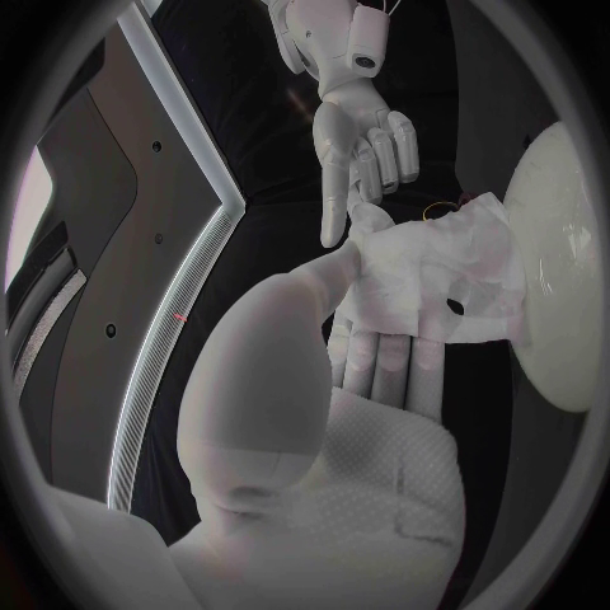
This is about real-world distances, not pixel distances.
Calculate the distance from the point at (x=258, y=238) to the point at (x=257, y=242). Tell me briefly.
Roughly 27 mm in a straight line.

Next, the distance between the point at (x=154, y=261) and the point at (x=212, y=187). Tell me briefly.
About 631 mm apart.

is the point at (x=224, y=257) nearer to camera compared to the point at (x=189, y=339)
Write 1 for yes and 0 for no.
0

